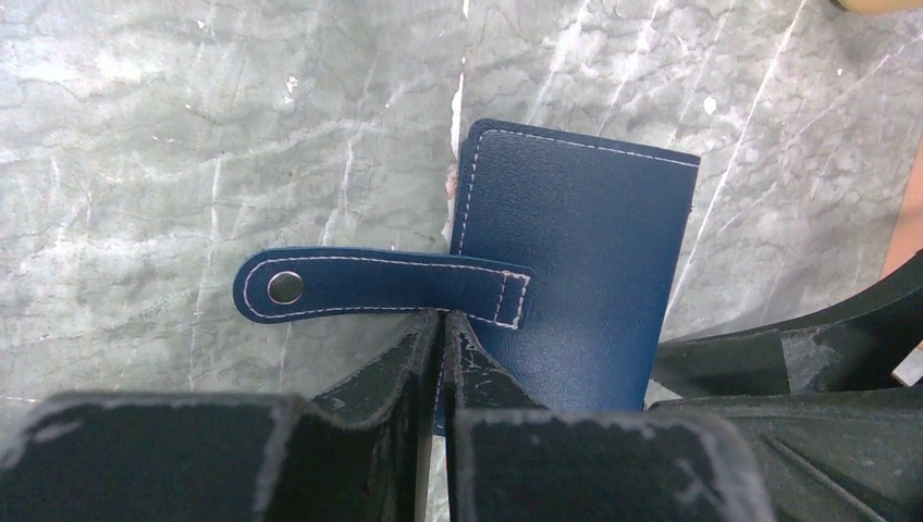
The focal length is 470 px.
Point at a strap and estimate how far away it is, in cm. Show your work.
Pixel: (312, 282)
Opposite edges: (234, 283), (528, 291)
Span in pixels = √((528 - 234)² + (291 - 283)²) = 294 px
Actual span ≈ 8.4 cm
Distance from the camera = focal length · actual span / span in pixels = 470 · 8.4 / 294 = 13.4 cm
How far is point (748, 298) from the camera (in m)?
0.24
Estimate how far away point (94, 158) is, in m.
0.10
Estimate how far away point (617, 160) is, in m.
0.14
